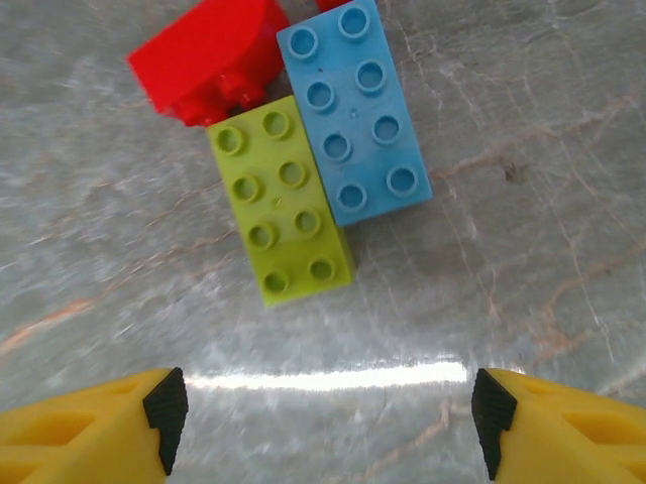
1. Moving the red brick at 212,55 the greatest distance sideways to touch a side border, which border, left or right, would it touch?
right
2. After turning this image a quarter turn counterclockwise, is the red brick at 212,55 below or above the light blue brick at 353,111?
below
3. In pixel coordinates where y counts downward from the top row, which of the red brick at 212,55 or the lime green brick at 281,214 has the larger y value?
the lime green brick
